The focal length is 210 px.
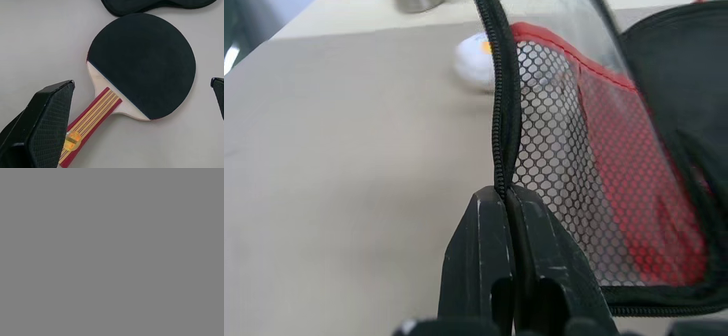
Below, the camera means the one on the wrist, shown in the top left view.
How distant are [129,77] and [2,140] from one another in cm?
20.6

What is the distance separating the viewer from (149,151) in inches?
9.59

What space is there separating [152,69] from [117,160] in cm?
11.7

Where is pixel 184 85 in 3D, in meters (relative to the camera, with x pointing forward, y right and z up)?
(0.274, 0.095, -0.002)

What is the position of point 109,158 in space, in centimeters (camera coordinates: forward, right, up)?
(23.2, -0.3, -7.9)

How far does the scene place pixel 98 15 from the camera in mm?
304

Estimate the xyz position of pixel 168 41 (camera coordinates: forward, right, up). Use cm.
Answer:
(29.3, 8.0, 6.0)

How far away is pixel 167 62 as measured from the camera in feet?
0.92

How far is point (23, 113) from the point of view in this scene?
0.07 m

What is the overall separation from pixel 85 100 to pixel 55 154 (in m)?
0.18

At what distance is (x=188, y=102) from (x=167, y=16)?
0.458 feet

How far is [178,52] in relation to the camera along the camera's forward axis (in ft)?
0.95

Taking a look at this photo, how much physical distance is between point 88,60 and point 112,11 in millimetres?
96

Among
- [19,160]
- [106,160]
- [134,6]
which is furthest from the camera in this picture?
[134,6]

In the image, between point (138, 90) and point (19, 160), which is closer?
point (19, 160)

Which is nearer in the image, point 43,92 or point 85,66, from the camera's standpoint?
point 43,92

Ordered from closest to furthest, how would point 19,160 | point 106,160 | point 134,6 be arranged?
point 19,160, point 106,160, point 134,6

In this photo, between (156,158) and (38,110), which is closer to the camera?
(38,110)

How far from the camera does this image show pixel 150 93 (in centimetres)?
26.0

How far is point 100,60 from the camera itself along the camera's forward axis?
261 millimetres

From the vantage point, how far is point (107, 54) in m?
0.27

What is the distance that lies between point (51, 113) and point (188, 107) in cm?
23.2

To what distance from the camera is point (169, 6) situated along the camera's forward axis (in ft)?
1.10
